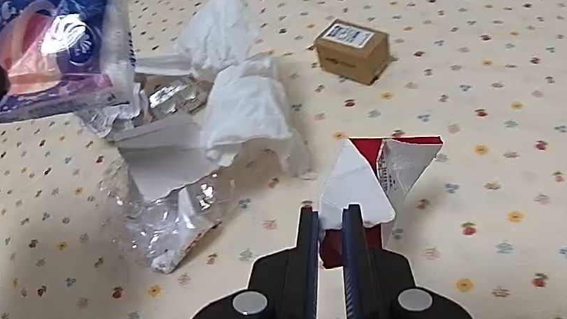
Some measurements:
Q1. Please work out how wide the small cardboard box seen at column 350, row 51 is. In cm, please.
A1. about 3.8 cm

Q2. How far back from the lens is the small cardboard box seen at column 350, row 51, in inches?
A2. about 11.8 in

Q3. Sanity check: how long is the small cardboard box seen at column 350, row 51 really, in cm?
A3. about 5.6 cm

